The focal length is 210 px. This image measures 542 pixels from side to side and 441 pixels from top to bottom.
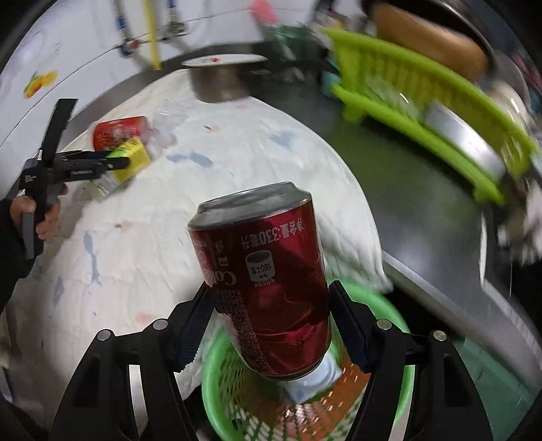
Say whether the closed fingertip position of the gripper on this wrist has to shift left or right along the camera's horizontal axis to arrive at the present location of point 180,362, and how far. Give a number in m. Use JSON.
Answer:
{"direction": "left", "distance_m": 0.036}

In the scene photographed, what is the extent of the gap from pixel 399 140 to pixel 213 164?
1.091 ft

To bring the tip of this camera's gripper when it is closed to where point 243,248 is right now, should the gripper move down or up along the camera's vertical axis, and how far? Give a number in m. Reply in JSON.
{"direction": "up", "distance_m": 0.029}

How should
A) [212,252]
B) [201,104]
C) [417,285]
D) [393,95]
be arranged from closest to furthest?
[212,252], [417,285], [393,95], [201,104]

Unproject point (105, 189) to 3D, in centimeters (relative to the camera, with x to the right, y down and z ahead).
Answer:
(-24.5, -6.1, 23.3)

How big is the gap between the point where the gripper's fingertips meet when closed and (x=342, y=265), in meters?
0.135

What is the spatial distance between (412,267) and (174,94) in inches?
24.45

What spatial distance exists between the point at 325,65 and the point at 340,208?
0.848 feet

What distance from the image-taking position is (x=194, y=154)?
0.904ft

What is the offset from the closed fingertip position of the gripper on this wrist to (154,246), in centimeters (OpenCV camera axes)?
(-12.5, -2.0, 7.0)

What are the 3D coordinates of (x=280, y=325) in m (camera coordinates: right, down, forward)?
(0.005, 0.045, 0.092)

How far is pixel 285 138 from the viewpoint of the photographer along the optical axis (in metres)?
0.287

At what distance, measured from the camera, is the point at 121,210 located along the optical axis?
0.753 ft

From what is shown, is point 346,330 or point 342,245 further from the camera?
point 342,245

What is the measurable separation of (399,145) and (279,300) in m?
0.362

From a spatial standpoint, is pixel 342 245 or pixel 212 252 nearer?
pixel 212 252

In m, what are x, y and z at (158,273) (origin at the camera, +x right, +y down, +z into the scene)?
(-0.111, 0.043, 0.183)

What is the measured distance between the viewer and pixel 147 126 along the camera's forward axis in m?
0.293

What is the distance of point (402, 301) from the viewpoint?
0.225m

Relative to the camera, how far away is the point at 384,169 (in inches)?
10.51

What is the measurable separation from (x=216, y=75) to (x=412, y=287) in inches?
18.45

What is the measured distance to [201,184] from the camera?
0.242m

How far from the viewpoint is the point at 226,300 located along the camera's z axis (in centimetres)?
9.2

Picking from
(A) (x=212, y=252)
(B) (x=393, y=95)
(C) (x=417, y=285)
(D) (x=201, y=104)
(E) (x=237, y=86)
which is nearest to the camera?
(A) (x=212, y=252)

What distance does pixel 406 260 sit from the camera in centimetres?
19.5

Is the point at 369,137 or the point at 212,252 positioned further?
the point at 369,137

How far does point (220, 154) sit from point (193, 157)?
0.041 meters
